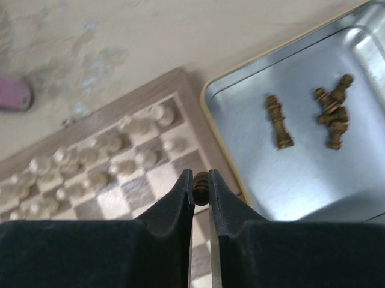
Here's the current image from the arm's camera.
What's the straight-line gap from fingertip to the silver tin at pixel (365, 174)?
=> 19.3cm
